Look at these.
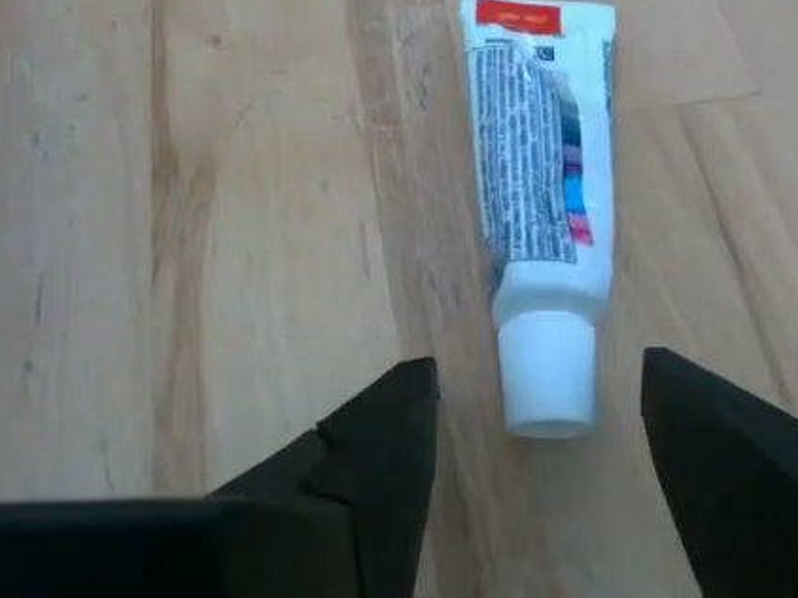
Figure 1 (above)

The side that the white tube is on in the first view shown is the right.
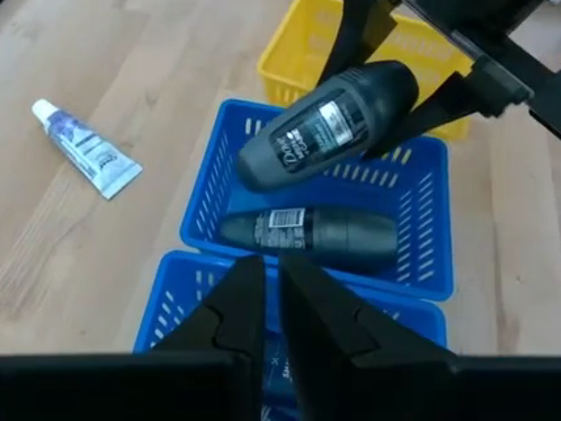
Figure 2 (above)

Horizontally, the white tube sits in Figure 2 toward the left.
